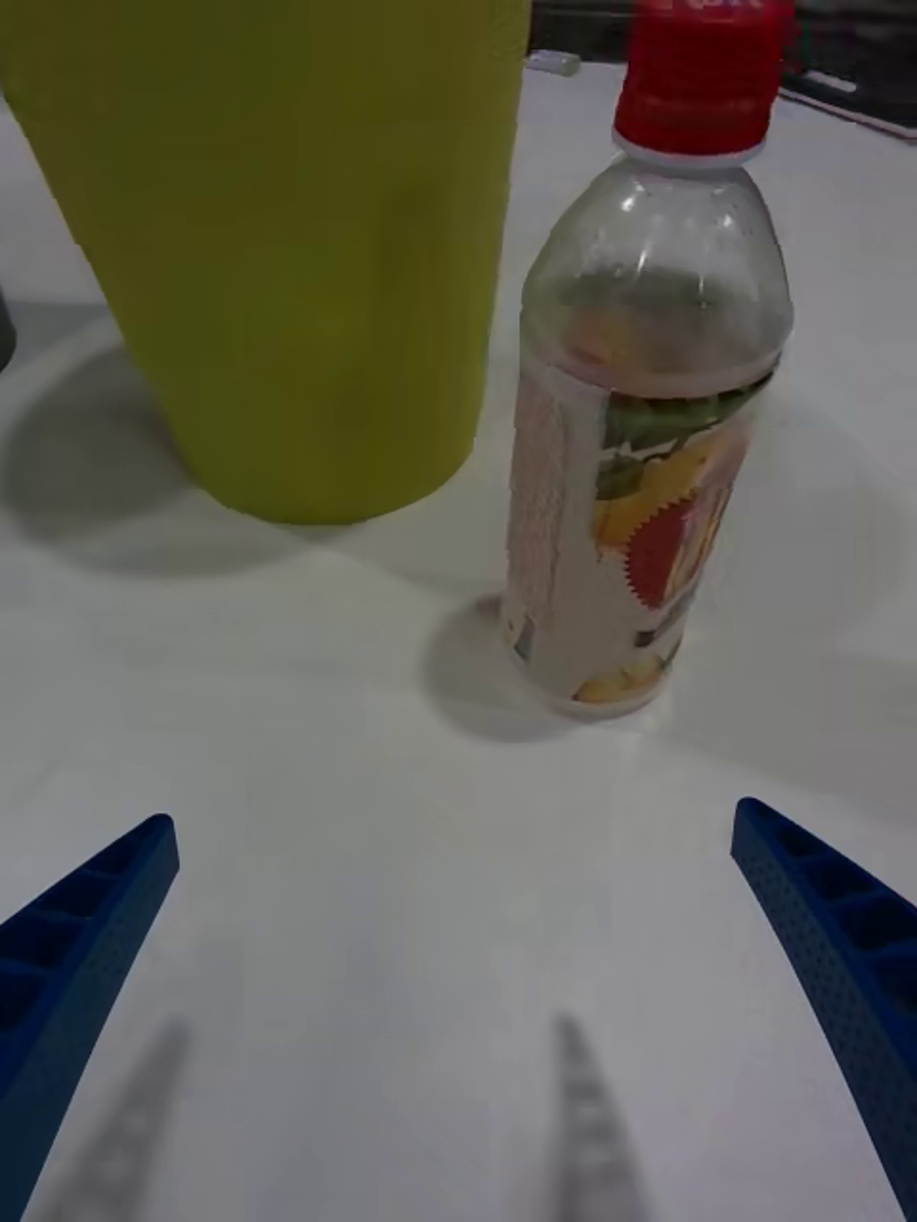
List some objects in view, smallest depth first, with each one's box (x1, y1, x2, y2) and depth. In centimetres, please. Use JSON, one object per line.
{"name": "plastic bottle", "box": [502, 0, 793, 714], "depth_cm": 16.4}
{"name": "yellow-green bucket", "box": [0, 0, 527, 523], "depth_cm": 23.6}

